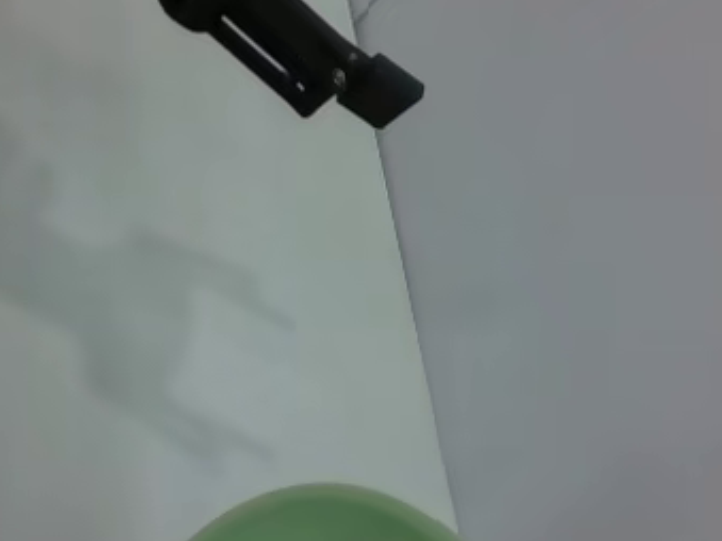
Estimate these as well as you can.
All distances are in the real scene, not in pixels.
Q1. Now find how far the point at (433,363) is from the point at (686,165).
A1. I'd say 164 mm.

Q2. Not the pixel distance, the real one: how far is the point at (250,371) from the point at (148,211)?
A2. 86 mm or so.

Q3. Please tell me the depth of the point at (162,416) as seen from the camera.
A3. It's roughly 517 mm from the lens.

